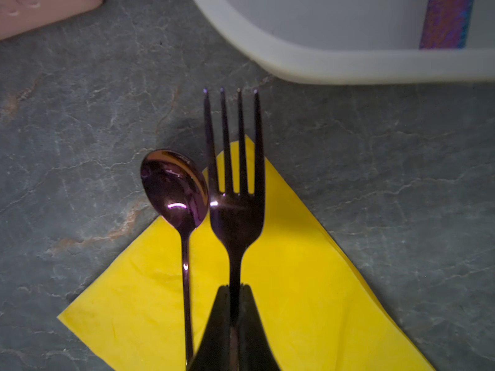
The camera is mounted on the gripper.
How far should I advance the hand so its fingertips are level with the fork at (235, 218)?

0.8 centimeters.

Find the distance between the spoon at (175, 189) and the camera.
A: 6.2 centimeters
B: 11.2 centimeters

B

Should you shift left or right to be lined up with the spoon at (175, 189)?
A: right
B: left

B

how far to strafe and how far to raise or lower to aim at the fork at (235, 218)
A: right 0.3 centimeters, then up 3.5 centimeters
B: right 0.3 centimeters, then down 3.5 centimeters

A

